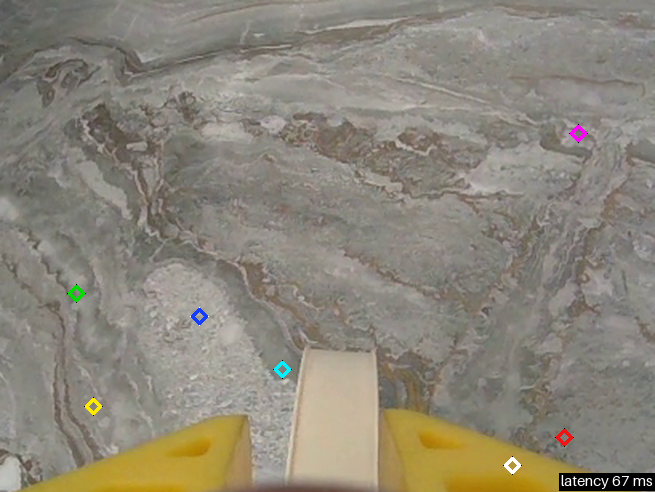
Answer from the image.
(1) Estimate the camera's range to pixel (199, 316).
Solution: 32.0 cm
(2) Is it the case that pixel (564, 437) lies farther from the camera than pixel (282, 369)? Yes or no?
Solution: no
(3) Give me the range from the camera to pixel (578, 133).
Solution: 31.6 cm
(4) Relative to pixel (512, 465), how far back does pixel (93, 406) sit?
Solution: 23.5 cm
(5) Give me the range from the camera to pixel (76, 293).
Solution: 34.9 cm
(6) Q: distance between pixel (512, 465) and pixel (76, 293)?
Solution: 31.9 cm
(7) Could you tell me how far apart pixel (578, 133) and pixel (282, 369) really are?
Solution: 18.8 cm
